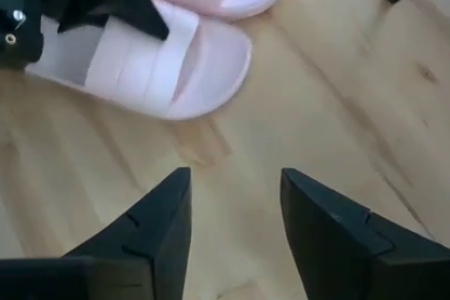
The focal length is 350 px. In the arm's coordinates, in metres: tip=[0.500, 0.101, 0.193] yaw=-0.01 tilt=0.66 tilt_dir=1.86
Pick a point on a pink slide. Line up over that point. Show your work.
Pink slide: at (171, 79)
Where the gripper would land: (277, 206)
Error right in the picture ~ -0.079 m
Error up in the picture ~ 0.101 m
Picture right, in the arm's axes = (cos(yaw), sin(yaw)) = (cos(-0.01), sin(-0.01)) = (1.000, -0.010)
Picture up, in the arm's axes = (-sin(yaw), cos(yaw)) = (0.010, 1.000)
Move = error right * picture right + error up * picture up = -0.079 * (1.000, -0.010) + 0.101 * (0.010, 1.000) = (-0.078, 0.102) m
Goal = tip + move = (0.500, 0.101) + (-0.078, 0.102) = (0.422, 0.203) m
Length of the move = sqrt((-0.078)**2 + 0.102**2) = 0.128 m
Lined up before moving (within 0.02 m)? 0.128 >= 0.02, so no
